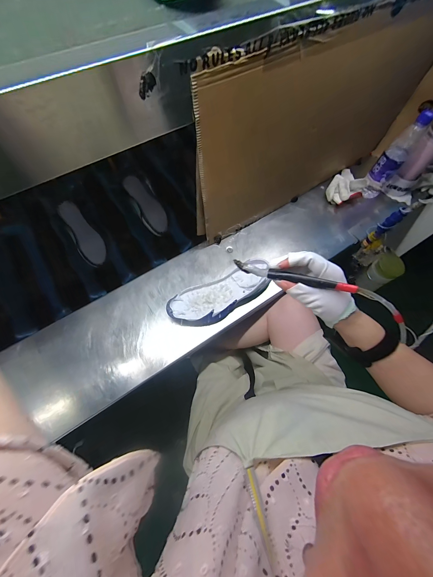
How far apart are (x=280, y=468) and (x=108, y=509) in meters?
0.145

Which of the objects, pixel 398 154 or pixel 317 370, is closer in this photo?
pixel 317 370

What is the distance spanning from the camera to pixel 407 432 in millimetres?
225

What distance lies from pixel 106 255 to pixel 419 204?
76.1 cm

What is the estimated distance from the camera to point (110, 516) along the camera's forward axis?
12.0 centimetres

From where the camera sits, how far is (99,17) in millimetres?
278

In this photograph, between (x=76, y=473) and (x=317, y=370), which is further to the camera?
(x=317, y=370)

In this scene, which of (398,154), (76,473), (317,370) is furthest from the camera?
(398,154)

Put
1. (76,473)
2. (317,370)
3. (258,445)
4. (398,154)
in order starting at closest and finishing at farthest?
(76,473)
(258,445)
(317,370)
(398,154)

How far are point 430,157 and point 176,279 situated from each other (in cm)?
74.8

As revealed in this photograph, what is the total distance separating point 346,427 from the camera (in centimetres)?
24.0

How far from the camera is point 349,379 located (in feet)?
1.823

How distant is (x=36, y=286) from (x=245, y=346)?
62.5 cm

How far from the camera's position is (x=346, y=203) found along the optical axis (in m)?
0.697

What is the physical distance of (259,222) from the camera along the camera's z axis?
674 millimetres

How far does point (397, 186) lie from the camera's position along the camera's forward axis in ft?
2.257

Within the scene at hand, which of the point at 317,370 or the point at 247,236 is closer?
the point at 317,370

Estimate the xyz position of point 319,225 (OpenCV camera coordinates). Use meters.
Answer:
(0.302, -0.187, 0.684)

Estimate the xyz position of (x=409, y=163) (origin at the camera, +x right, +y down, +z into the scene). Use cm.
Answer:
(52.1, -33.9, 63.0)

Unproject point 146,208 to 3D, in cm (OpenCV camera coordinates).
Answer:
(-20.6, -23.8, 68.9)

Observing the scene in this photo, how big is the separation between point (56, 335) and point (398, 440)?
632mm

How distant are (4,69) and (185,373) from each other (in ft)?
2.228

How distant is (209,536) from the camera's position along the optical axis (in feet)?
0.471
